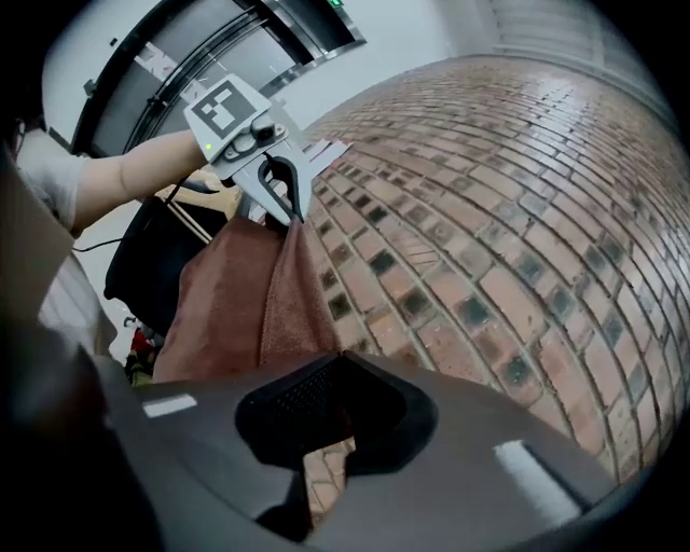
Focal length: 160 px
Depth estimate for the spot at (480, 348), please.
6.7 inches

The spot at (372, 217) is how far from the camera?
14.6 inches

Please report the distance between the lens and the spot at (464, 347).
7.2 inches

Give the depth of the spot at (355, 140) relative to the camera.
24.6 inches

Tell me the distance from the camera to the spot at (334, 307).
12.7 inches

